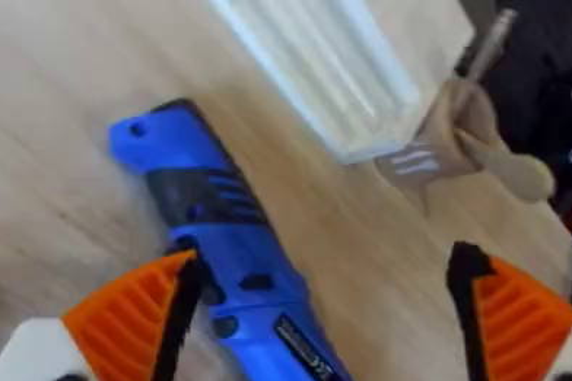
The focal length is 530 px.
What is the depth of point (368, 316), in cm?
35.1
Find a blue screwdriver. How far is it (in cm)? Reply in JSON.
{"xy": [237, 305], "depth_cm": 24.7}
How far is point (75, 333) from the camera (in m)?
0.134
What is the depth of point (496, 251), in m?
0.455
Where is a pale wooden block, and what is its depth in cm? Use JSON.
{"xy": [337, 59], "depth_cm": 30.8}
